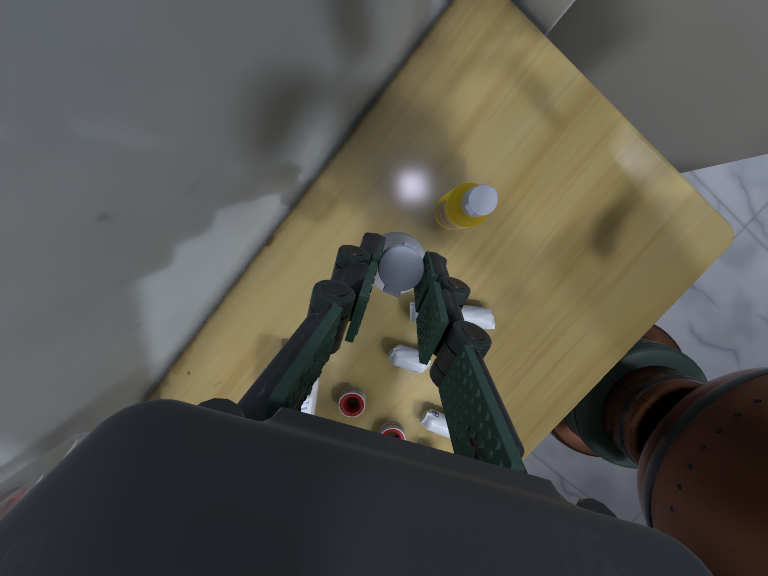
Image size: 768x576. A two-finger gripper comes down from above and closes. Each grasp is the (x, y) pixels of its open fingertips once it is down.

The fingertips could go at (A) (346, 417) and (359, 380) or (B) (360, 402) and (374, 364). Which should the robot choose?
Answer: A

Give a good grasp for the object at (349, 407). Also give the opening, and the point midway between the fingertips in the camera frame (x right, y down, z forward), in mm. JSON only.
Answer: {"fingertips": [[331, 396], [373, 401]], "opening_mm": 54, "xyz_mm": [-41, 142, 393]}

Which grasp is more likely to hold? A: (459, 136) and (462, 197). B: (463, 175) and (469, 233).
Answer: B

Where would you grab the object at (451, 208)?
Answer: [[458, 176], [477, 233]]

